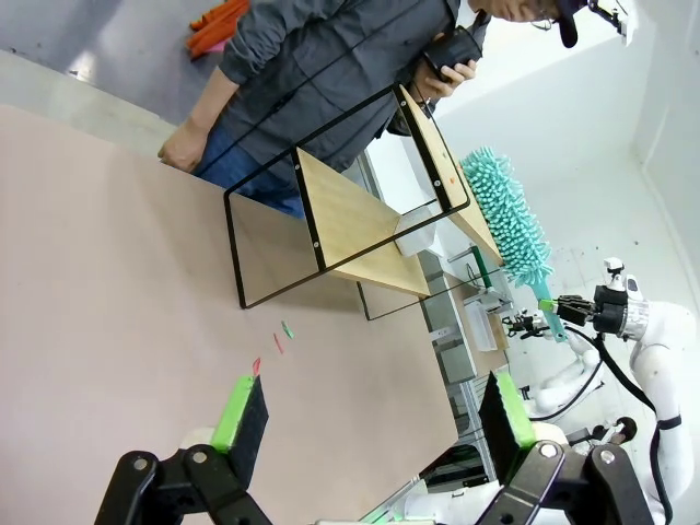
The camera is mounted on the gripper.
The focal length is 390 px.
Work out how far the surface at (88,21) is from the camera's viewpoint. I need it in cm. ~140 cm
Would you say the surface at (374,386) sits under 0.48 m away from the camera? no
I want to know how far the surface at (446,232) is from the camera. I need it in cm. ~245 cm
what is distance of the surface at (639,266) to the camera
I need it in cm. ~321 cm
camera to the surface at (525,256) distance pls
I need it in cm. ~67 cm
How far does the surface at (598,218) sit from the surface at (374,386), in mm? ~3744 mm
